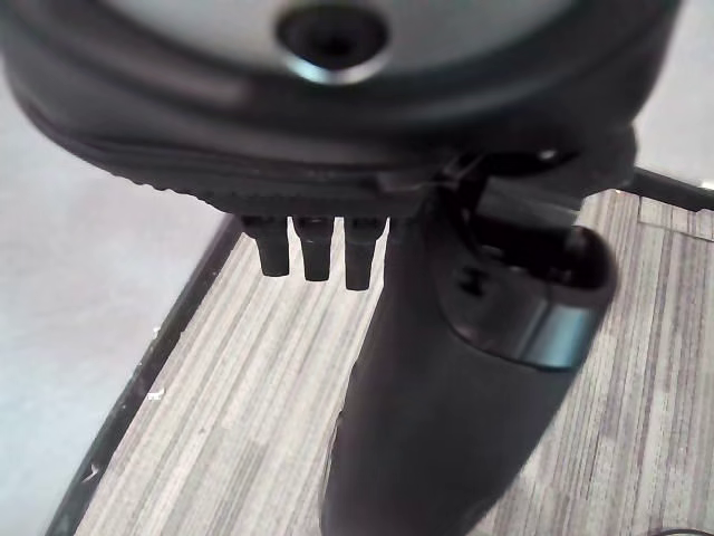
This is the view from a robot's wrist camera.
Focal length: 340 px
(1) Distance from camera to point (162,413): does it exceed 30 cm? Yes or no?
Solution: yes
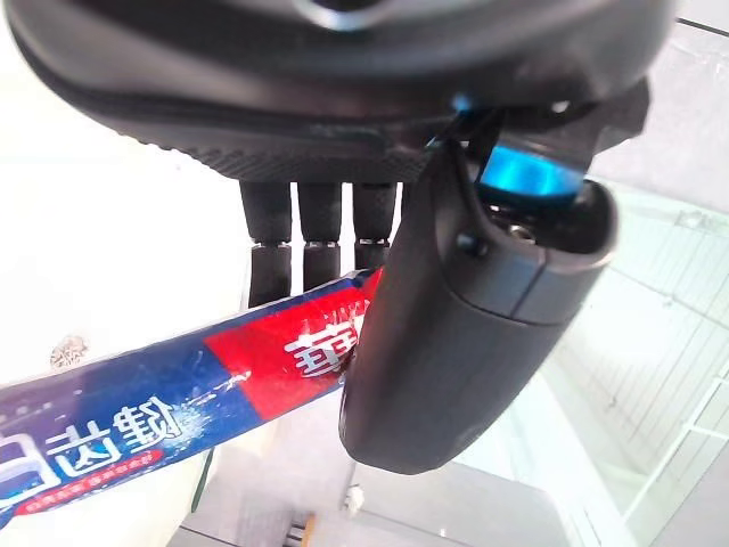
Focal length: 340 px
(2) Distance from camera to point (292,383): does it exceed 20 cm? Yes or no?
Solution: no
